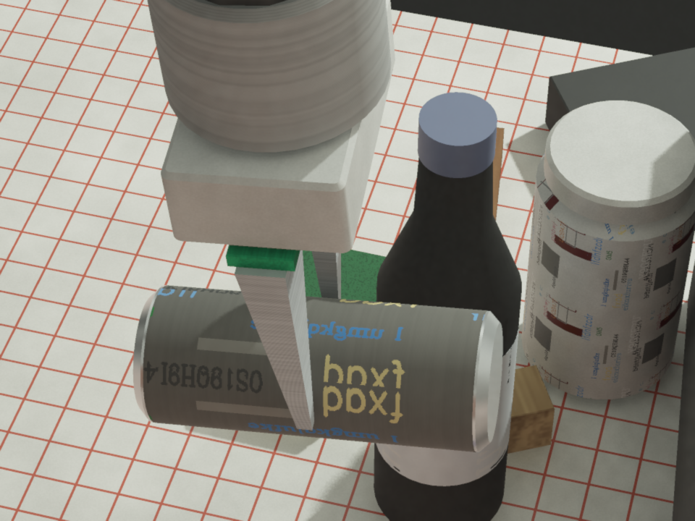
Query: which of the can at [352, 370] and the jar at [609, 249] does the camera see from farther away
Result: jar
Query: which of pixel [659, 101] and pixel [507, 328] does the camera see from farther away
Result: pixel [659, 101]
Query: which of pixel [253, 244] and pixel [639, 241] does the camera see from farther away
Result: pixel [639, 241]
Query: Please report the distance between the lens and pixel [555, 462]. Use centimetres. Number only.
Result: 98.7
Query: So how far away from us is pixel [485, 468] in this picture (centimetres)? Number only.
Result: 92.8
Query: please estimate depth for pixel [649, 436]
Use centimetres. Number only.
Result: 99.7
